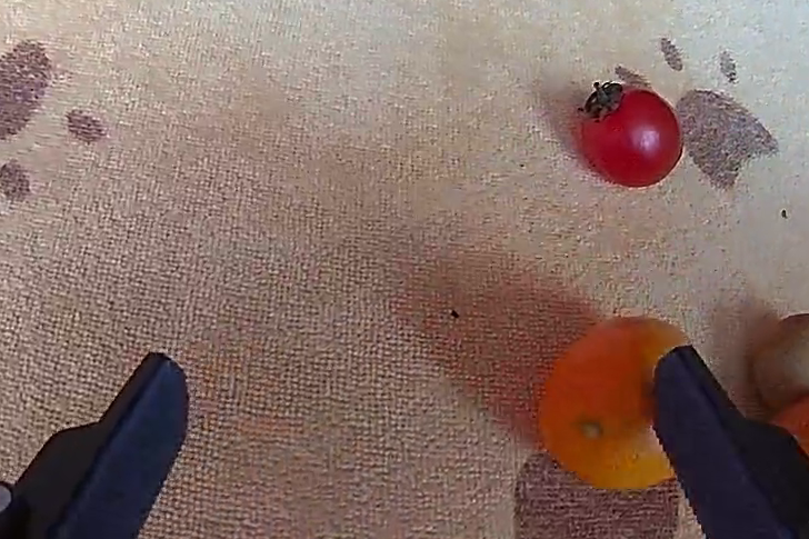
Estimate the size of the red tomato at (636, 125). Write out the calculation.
Actual size ≈ 2.9 cm
Edges: (602, 178), (658, 94)
Size in pixels = √((658 − 602)² + (178 − 94)²) = 101 px
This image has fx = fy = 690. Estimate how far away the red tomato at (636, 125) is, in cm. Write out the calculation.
Depth = focal length × actual size / size in pixels = 690 × 2.9 / 101 = 19.8 cm
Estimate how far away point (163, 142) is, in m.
0.172
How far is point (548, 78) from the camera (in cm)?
21.3
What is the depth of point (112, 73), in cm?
18.1
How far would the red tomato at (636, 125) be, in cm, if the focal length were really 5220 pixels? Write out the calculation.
Depth = focal length × actual size / size in pixels = 5220 × 2.9 / 101 = 149.9 cm
